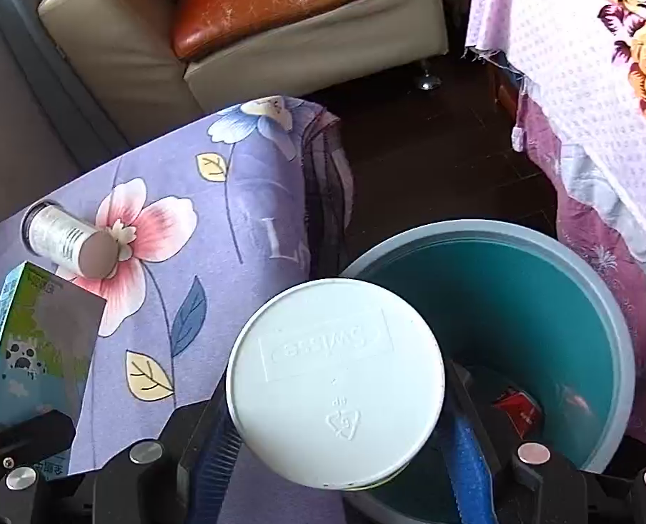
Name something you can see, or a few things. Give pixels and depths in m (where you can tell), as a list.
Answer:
- red can (520,407)
- teal bin (549,315): 0.344 m
- sofa (241,8): 0.861 m
- white round container (338,383): 0.098 m

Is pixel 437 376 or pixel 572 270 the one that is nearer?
pixel 437 376

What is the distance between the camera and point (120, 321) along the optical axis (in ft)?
1.031

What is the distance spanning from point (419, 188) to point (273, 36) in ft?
1.604

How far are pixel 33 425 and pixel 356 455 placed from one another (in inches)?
5.80

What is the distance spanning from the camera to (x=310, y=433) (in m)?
0.094

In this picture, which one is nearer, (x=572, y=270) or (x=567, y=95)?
(x=572, y=270)

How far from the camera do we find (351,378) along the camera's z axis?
0.321 ft

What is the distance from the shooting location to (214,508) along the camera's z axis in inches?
3.09

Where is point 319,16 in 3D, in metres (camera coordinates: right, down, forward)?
(-0.014, -0.552, 0.875)

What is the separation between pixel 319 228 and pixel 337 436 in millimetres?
514

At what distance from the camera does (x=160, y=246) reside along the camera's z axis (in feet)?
1.140

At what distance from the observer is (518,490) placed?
2.65 inches

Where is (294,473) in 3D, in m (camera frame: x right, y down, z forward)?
(-0.007, 0.048, 0.091)

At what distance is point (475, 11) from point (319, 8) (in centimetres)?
40.1

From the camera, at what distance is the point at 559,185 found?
566 mm

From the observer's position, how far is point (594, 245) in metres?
0.495

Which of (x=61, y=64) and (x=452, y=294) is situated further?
(x=61, y=64)
